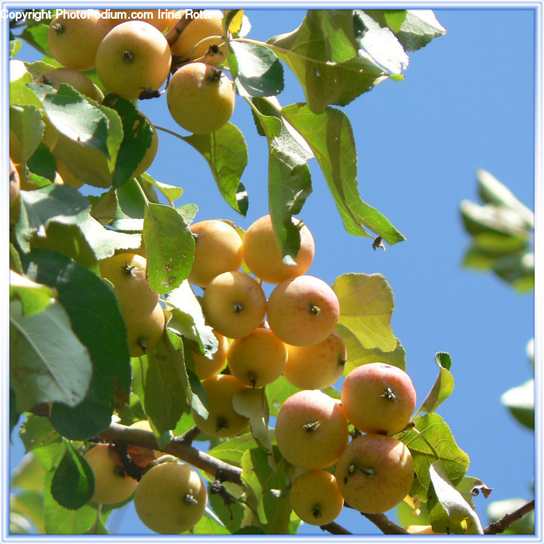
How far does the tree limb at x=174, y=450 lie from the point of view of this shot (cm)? 59.8
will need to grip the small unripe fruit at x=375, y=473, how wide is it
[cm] 4.0
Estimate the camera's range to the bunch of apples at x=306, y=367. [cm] 57.7
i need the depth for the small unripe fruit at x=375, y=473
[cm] 52.4
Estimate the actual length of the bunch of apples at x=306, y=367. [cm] 18.6
